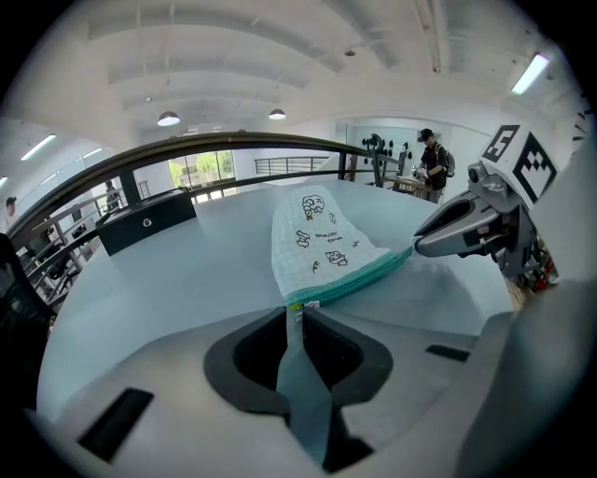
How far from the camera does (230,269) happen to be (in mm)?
175

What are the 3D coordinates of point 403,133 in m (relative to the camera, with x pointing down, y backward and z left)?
(-3.530, -3.442, -3.574)

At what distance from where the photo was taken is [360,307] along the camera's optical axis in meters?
0.128

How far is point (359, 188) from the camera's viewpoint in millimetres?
647

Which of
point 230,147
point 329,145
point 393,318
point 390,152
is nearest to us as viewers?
point 393,318

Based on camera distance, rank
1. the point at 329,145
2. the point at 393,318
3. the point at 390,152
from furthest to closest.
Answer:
the point at 390,152
the point at 329,145
the point at 393,318

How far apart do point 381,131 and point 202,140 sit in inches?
237.52

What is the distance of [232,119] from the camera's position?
14.286 feet

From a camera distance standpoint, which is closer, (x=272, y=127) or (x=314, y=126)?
(x=314, y=126)

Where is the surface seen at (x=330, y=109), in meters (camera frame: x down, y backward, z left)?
(-4.307, -3.685, -1.106)

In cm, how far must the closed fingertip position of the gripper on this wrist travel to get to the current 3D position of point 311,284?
2.8

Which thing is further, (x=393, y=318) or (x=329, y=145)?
(x=329, y=145)

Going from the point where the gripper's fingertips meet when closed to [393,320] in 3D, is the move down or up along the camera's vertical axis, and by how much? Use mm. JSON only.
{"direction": "down", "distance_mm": 28}

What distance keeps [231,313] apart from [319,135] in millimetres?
5901

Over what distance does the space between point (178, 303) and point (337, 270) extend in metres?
0.184

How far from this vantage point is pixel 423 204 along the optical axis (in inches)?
18.13

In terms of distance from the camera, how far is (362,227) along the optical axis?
0.915ft

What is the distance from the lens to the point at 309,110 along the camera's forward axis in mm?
4042

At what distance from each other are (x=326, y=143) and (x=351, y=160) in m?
3.328

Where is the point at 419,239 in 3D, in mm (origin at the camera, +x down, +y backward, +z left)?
(1, -143, -150)

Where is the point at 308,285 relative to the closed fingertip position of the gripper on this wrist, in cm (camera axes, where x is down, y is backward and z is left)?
(-0.6, -2.7, -0.3)

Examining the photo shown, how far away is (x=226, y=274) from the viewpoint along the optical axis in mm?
166

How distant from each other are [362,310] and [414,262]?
0.434ft

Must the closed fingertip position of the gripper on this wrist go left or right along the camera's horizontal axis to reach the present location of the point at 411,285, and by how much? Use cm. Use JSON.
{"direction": "right", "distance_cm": 13.8}

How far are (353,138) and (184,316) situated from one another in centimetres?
679.1

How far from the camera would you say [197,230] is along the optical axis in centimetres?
26.7
